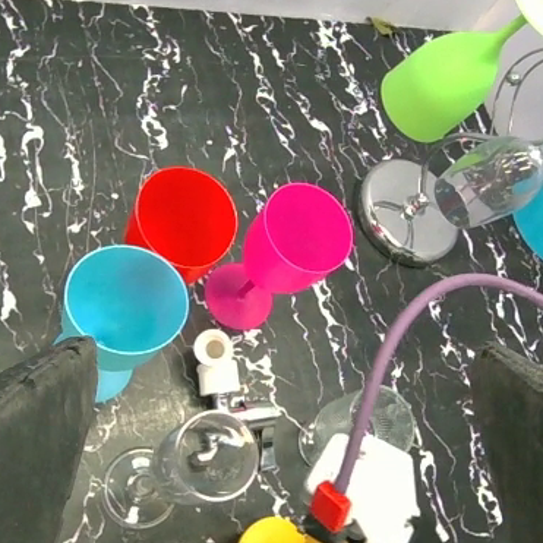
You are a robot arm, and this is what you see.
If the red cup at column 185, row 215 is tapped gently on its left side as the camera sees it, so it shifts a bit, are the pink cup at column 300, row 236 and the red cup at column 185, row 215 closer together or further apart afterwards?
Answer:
closer together
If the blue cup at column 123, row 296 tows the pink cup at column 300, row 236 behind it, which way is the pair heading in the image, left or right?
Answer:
left
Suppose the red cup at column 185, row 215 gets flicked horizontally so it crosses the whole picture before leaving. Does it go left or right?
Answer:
right
